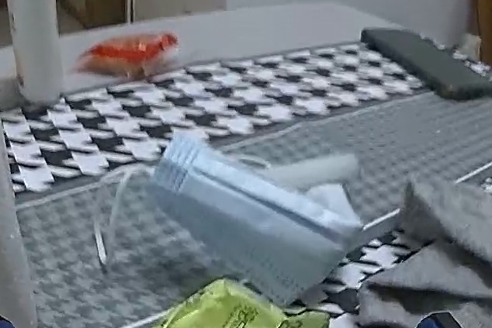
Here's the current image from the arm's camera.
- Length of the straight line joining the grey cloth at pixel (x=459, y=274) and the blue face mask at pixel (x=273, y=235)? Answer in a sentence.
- The Euclidean distance from the grey cloth at pixel (x=459, y=274) to the blue face mask at pixel (x=273, y=235) measures 8.6 centimetres.
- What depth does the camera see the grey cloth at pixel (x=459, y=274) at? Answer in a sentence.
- The grey cloth at pixel (x=459, y=274) is at a depth of 18.8 centimetres.
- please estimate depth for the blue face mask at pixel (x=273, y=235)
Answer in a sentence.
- From the viewpoint of this photo, the blue face mask at pixel (x=273, y=235) is 19.1 centimetres away.
